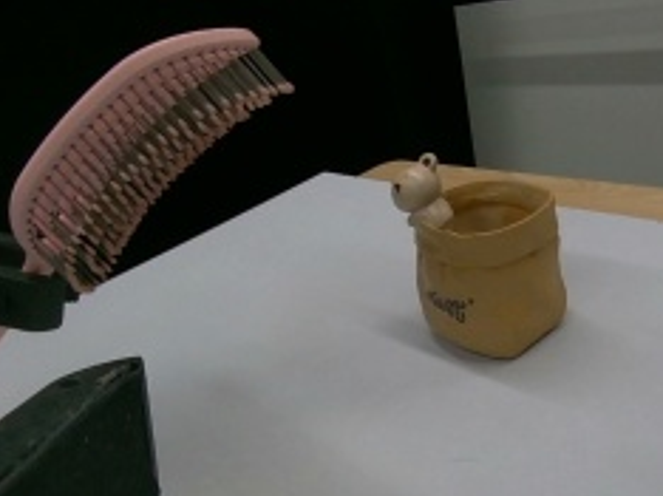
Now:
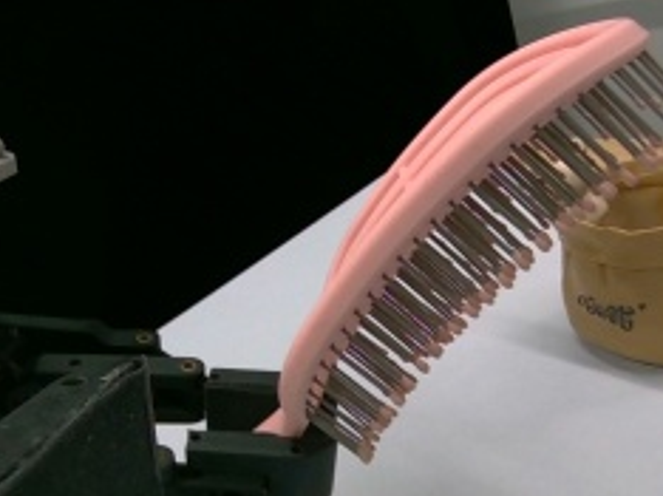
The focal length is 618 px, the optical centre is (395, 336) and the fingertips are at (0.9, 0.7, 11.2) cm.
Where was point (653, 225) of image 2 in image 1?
[479, 230]
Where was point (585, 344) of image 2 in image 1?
[434, 336]
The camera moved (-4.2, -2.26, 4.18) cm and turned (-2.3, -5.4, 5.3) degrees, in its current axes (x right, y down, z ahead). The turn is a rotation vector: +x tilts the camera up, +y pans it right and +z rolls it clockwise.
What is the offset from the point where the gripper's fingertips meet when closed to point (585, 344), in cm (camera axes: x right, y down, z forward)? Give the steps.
In image 1: (434, 336)
Lens distortion: small
Without the rotation = (434, 336) rotated by (2.3, 5.4, -5.3) degrees = (492, 305)
Disparity in x = 492 − 585 = -93 px
Pixels from centre = 492 − 395 = 97 px
Depth = (focal length × move right − pixels from centre × move ahead) ÷ disparity = (618 × (-4.2) − 97 × 4.18) ÷ (-93) = (-2595.6 − 405.46) ÷ (-93) = -3001.06 ÷ (-93) = 32.3 cm
Right of the camera = (x − centre x) × depth ÷ focal length = (585 − 395) × 32.3 ÷ 618 = 9.9 cm
Down from the camera = (y − centre y) × depth ÷ focal length = (344 − 336) × 32.3 ÷ 618 = 0.4 cm
Offset = (right, down, depth) − fingertips = (9.9, 0.4, 32.3) − (0.9, 0.7, 11.2) = (9.0, -0.3, 21.1) cm
Is that point where the fingertips would close? no
